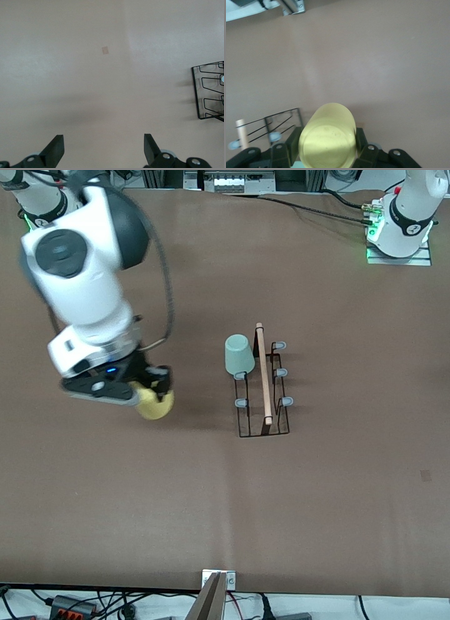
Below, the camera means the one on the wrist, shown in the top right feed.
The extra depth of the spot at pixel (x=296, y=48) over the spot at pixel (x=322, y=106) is 0.282 m.
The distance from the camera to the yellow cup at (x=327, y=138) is 0.126 m.
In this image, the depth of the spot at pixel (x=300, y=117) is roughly 0.467 m.
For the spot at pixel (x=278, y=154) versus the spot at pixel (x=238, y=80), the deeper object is the spot at pixel (x=238, y=80).
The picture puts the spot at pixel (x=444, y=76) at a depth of 0.406 m.
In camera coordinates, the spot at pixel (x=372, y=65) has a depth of 0.438 m.
